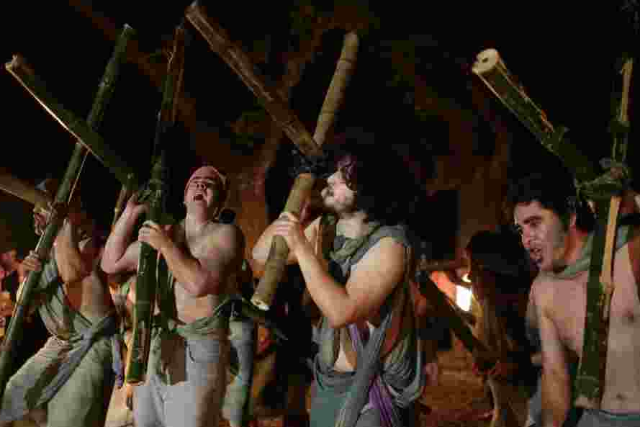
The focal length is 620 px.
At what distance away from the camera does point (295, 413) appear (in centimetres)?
646

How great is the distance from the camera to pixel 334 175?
343 cm

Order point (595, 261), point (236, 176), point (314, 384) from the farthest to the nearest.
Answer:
1. point (236, 176)
2. point (314, 384)
3. point (595, 261)

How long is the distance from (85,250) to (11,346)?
0.88 meters

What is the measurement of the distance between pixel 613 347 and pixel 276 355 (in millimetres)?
5491

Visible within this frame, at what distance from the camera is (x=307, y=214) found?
7.18 metres

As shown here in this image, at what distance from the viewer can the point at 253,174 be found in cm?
1053

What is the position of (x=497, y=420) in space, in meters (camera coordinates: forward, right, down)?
(6.14, 1.77, 2.07)

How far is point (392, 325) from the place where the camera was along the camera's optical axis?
3.20 metres

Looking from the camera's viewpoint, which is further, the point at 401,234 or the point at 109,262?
the point at 109,262

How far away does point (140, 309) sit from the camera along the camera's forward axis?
386 cm

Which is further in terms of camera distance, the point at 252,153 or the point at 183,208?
the point at 183,208

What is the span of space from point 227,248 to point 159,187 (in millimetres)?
613

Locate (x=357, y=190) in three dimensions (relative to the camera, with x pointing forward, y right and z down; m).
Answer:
(3.38, 0.20, -0.13)

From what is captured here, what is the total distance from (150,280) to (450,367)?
12.6 m

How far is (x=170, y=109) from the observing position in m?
4.36

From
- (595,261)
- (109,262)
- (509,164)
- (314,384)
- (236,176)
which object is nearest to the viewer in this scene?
(595,261)

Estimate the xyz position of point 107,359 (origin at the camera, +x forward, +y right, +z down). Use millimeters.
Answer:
(4738, -1629, 1121)

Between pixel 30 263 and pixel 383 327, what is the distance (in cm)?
270

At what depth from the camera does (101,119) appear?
4655mm

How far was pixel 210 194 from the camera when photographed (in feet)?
14.3

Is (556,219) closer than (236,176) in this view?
Yes

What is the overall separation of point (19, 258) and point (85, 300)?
24.3ft
